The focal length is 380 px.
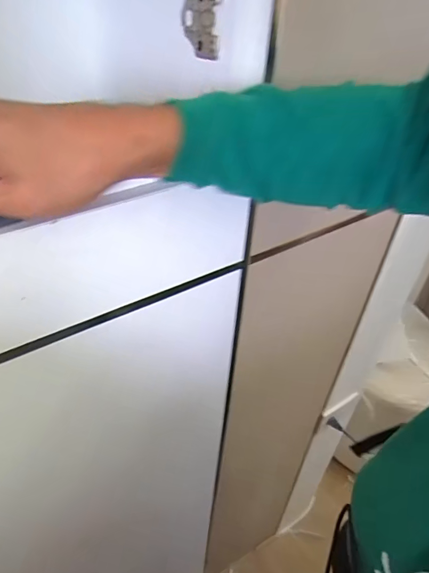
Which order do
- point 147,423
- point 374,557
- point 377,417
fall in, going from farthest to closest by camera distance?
1. point 377,417
2. point 147,423
3. point 374,557

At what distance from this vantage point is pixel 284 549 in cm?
121.7

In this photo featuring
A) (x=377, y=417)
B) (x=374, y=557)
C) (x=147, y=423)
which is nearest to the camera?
(x=374, y=557)

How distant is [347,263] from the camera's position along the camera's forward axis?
2.207 feet

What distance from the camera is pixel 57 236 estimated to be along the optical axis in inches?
11.47

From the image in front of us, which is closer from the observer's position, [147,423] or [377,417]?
[147,423]

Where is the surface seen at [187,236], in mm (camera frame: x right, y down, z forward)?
(-32, -42, 395)

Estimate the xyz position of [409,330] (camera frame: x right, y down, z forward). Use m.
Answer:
(0.624, 0.180, 1.400)

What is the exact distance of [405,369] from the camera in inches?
49.83

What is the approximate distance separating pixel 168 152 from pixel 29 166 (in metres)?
0.095

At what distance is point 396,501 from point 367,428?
0.964 m

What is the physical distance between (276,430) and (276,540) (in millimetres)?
601

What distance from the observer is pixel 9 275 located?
28.0 cm

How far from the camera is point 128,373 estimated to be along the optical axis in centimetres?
76.2

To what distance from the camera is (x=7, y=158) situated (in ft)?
0.752

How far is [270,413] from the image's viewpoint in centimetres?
87.3

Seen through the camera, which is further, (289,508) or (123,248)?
(289,508)

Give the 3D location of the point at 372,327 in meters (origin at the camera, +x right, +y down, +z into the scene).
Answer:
(0.513, 0.170, 1.402)

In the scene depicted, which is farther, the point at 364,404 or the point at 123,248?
the point at 364,404

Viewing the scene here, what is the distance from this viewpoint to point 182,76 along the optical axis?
0.571 m

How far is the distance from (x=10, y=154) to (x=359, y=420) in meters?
1.248

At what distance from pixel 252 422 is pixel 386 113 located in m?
0.723

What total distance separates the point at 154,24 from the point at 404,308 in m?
1.198
